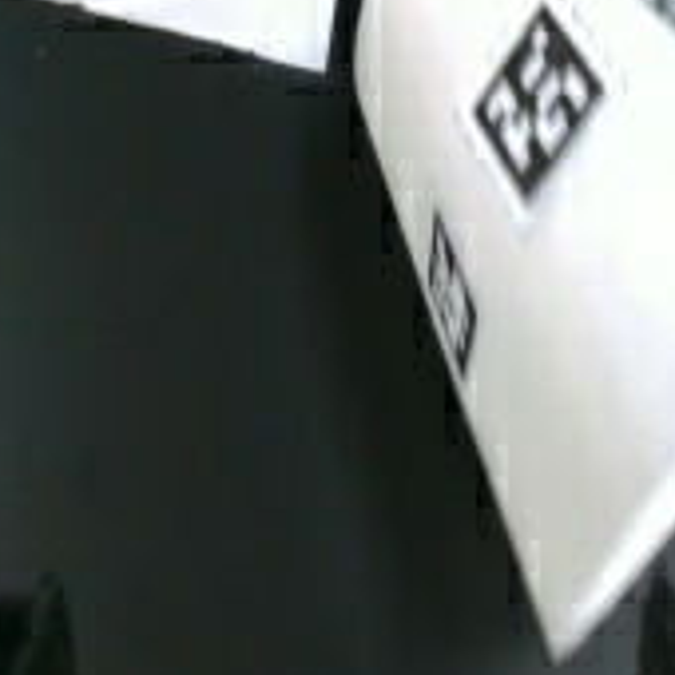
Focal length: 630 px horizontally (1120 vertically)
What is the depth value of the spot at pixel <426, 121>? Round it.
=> 0.15 m
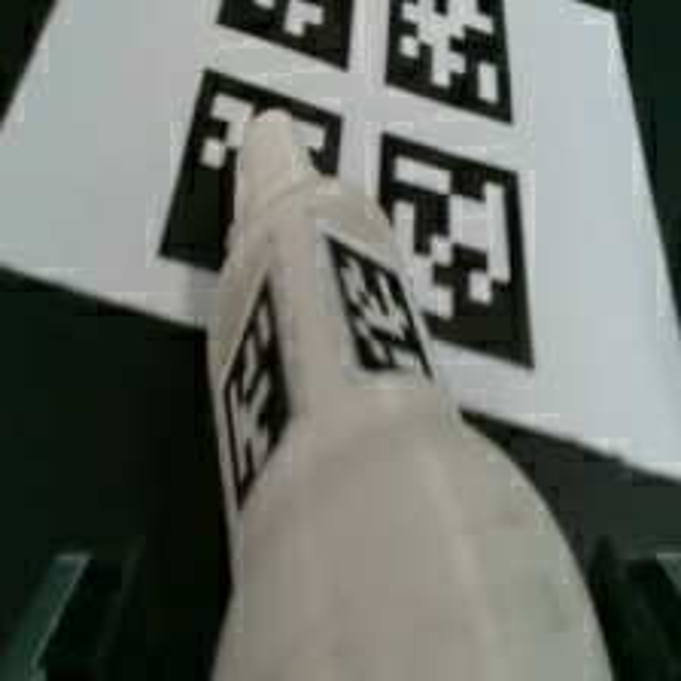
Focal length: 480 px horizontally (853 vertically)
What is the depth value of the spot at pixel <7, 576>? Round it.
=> 0.10 m
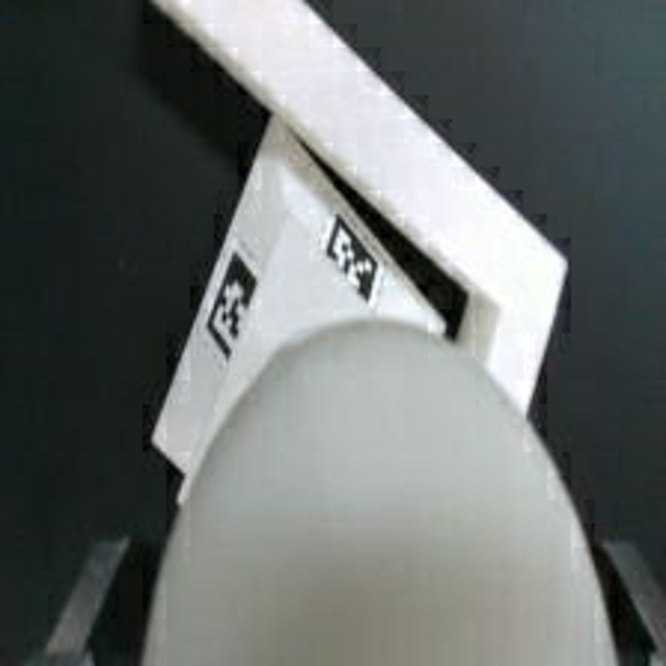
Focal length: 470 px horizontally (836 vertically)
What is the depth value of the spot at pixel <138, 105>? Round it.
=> 0.18 m
